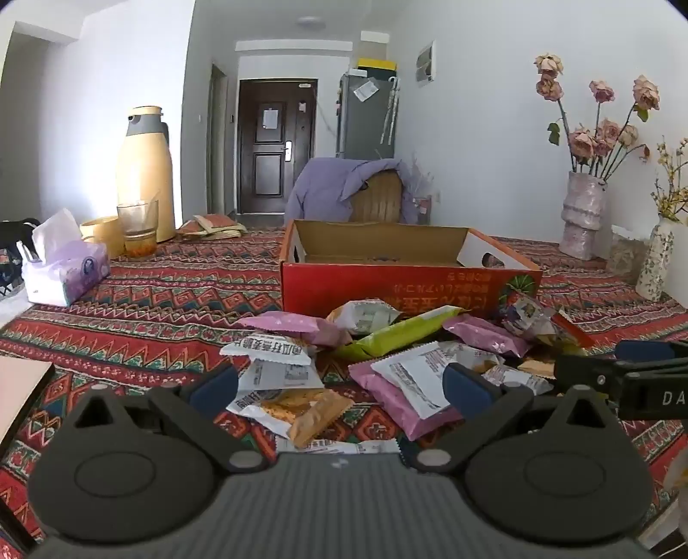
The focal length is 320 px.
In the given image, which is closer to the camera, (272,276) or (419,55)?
(272,276)

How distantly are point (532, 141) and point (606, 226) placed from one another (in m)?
0.516

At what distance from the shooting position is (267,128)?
14.076 feet

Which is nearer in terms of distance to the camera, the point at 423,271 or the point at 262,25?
the point at 423,271

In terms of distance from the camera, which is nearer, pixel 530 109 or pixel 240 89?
pixel 530 109

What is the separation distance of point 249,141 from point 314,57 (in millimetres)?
1620

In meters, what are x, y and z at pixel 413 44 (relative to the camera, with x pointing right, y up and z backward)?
(0.640, 2.132, -2.190)

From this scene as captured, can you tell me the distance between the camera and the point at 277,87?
4.041m

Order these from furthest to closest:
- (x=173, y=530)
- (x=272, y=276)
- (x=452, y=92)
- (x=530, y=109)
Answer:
(x=452, y=92) → (x=530, y=109) → (x=272, y=276) → (x=173, y=530)

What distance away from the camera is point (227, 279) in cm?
45.2

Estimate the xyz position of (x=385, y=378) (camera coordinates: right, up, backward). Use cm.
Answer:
(3.3, -6.8, -23.4)

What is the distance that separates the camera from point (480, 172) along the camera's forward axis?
4.853 feet

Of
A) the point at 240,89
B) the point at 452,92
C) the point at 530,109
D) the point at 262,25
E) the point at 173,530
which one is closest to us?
the point at 173,530

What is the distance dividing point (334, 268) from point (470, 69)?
178.5 cm

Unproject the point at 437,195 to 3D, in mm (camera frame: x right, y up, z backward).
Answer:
(652, 618, -2044)

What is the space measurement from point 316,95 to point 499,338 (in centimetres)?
487.5

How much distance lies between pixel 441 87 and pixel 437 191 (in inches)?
29.49

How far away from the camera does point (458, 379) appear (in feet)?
0.379

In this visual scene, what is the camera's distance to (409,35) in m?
2.265

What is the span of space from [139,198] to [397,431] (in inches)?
25.92

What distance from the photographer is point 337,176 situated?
1291mm

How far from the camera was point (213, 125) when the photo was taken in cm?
346.2

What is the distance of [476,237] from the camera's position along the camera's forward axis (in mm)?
533
